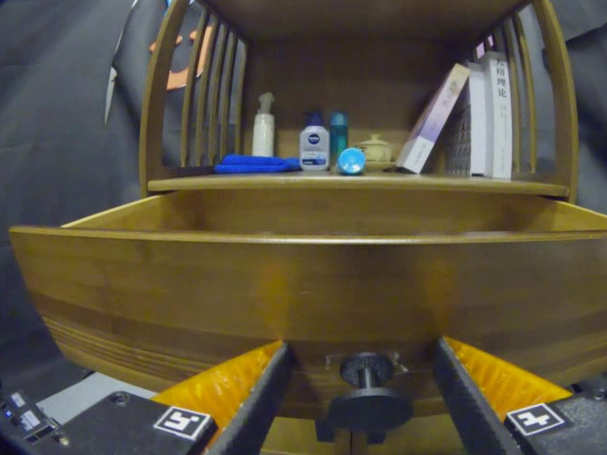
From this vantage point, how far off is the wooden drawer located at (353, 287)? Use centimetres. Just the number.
13.0
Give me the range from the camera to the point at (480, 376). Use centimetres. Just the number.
9.4
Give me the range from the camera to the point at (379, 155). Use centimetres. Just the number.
55.8
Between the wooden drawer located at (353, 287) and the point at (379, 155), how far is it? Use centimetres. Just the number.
48.4
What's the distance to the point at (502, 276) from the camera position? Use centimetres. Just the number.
11.8
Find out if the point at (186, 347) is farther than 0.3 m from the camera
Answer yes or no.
no
